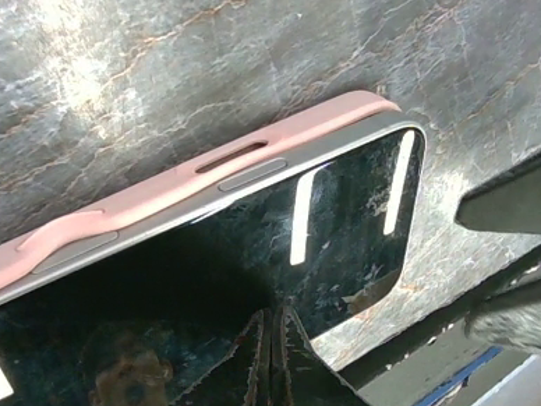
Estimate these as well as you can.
**Looking at this photo, what's the depth of the spot at pixel (425, 27)?
A) 9.5 in B) 6.1 in**
B

**What's the z-distance of the spot at pixel (463, 0) from the camera?
A) 6.3 in B) 12.5 in C) 24.8 in D) 3.1 in**
A

**closer to camera: the spot at pixel (193, 77) or the spot at pixel (533, 34)?
A) the spot at pixel (533, 34) B) the spot at pixel (193, 77)**
B

**How far into the scene is the spot at pixel (154, 271), counting from the camera?
A) 2.1 in B) 4.5 in C) 9.6 in D) 1.0 in**
B

**Give me the depth of the spot at pixel (229, 10).
A) 3.1 in B) 4.6 in**
B

**Could you estimate how far the spot at pixel (250, 186) is from the camera?
A) 4.6 in B) 1.0 in C) 1.7 in D) 2.8 in**
A

